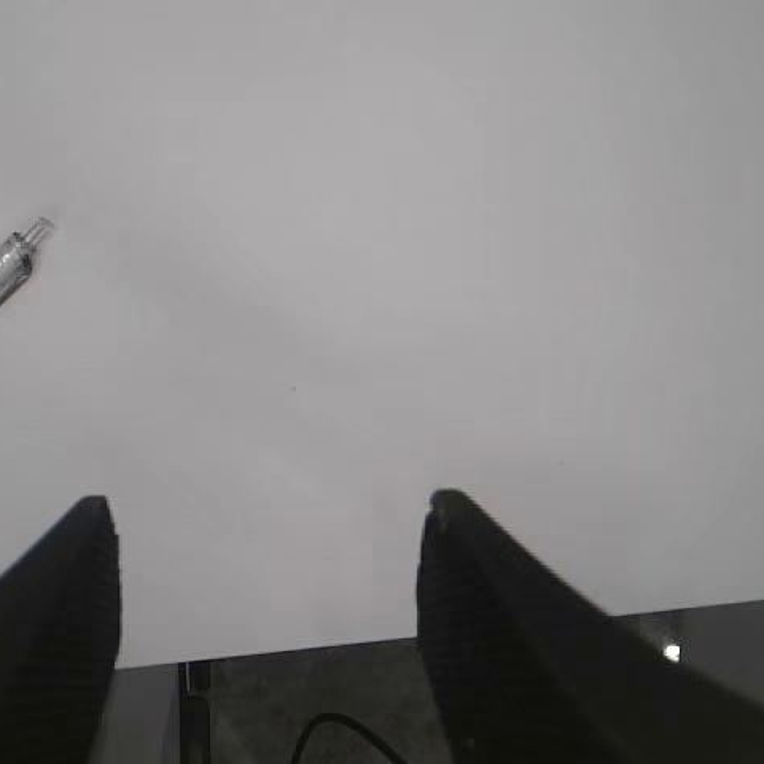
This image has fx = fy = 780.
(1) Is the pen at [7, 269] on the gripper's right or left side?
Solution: Left.
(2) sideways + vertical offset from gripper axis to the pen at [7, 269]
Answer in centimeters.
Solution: It's 9.8 centimeters to the left and 2.5 centimeters down in the gripper's frame.
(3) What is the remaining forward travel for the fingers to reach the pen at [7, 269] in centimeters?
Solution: 19.8 centimeters or so.
